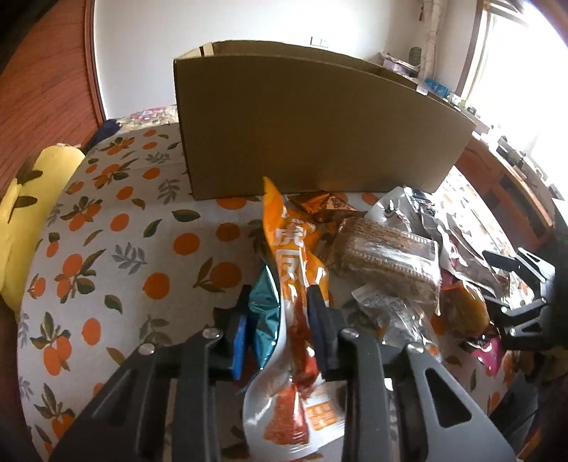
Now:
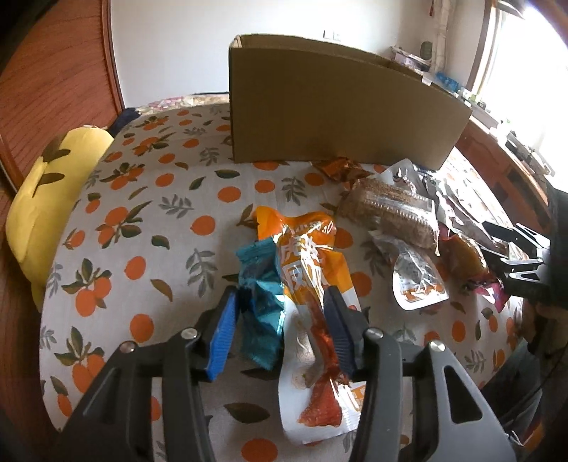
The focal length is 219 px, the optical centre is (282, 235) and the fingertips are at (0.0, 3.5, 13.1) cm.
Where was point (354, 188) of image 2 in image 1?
[340, 231]
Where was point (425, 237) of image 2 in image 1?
[424, 291]
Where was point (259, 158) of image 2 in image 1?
[223, 193]
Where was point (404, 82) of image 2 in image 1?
[399, 93]
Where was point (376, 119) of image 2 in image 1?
[368, 141]
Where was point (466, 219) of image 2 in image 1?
[470, 257]
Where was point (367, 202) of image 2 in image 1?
[355, 254]
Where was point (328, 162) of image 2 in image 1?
[308, 197]
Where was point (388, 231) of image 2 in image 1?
[378, 285]
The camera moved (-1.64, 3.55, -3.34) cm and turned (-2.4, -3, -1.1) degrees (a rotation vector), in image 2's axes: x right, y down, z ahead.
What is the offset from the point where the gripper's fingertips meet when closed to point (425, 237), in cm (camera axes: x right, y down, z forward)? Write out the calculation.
In image 1: (424, 291)
Lens distortion: too large to triangulate
Estimated depth ≈ 15.2 cm
Right of the camera ≈ 11.8 cm
Down from the camera ≈ 0.1 cm
Offset = (right, down, depth) − fingertips = (11.8, 0.1, 15.2) − (0.0, 3.5, 13.1) = (11.8, -3.4, 2.1) cm
If I closed now, would that point be between the fingertips? no
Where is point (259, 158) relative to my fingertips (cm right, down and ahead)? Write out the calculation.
In image 1: (223, 193)
Lens distortion: too large to triangulate
Estimated depth ≈ 21.6 cm
Right of the camera ≈ -2.4 cm
Down from the camera ≈ -8.0 cm
Offset = (right, down, depth) − fingertips = (-2.4, -8.0, 21.6) − (0.0, 3.5, 13.1) = (-2.4, -11.5, 8.5) cm
If I closed now, would that point be between the fingertips? no
